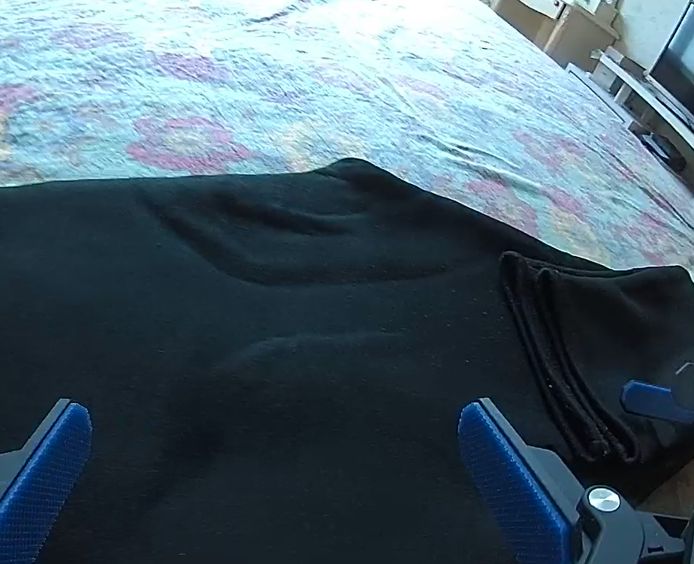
Input: how far away is the flowered bed @ (123, 73) from the camera in this shot
Output: 0.301m
Input: From the camera's viewpoint, is the spot at pixel (532, 529) closer in than the spot at pixel (85, 543)?
Output: yep
Input: How far back from the lens is the spot at pixel (89, 158)?
Output: 0.226m
